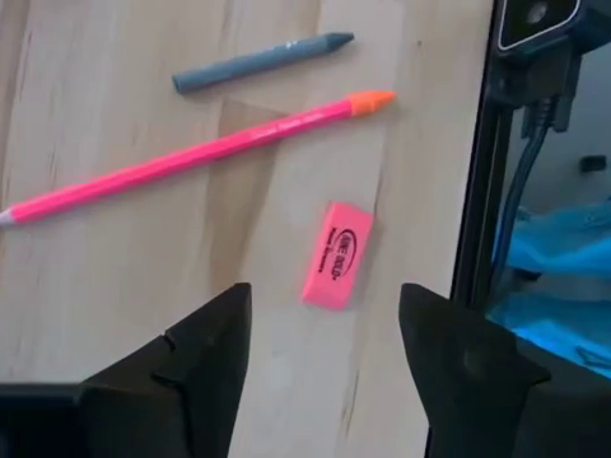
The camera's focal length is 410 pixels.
the pink eraser @ x=339, y=255–the spot at pixel x=321, y=122 distance: 6.4 centimeters.
farther of the black table frame rail @ x=484, y=191 and the long pink pencil @ x=191, y=155: The black table frame rail.
camera-to-spot at pixel x=327, y=249 distance: 19.8 centimeters.
line length the grey crayon @ x=262, y=62 to the black table frame rail @ x=484, y=191: 13.4 centimeters.
